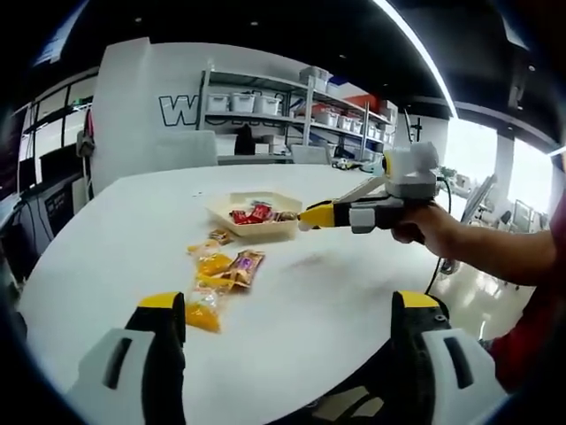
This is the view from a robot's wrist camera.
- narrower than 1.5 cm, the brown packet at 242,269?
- No
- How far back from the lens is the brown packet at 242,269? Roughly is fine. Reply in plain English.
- Close to 23 cm.
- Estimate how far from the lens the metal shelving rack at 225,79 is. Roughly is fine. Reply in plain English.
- Somewhere near 196 cm.
